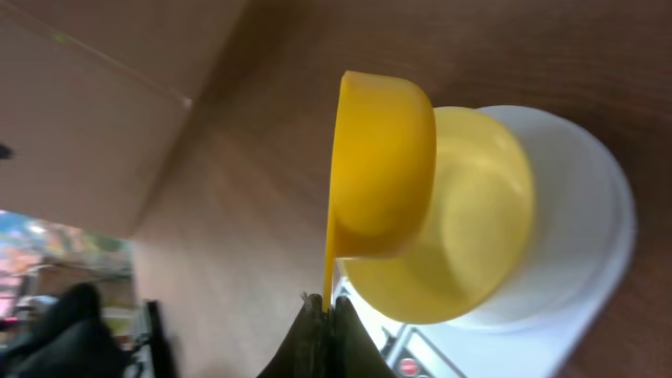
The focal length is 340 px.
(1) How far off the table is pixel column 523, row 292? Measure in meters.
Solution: Around 0.040 metres.
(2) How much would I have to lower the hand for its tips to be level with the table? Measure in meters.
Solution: Around 0.167 metres.
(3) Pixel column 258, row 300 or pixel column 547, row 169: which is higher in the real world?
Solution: Pixel column 547, row 169.
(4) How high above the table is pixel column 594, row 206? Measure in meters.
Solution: Around 0.039 metres.
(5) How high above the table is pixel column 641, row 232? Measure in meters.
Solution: Around 0.000 metres.
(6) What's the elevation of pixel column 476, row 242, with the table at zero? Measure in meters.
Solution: Around 0.043 metres.
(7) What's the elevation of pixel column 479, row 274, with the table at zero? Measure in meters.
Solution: Around 0.045 metres.
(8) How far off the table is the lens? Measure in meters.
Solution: Around 0.240 metres.
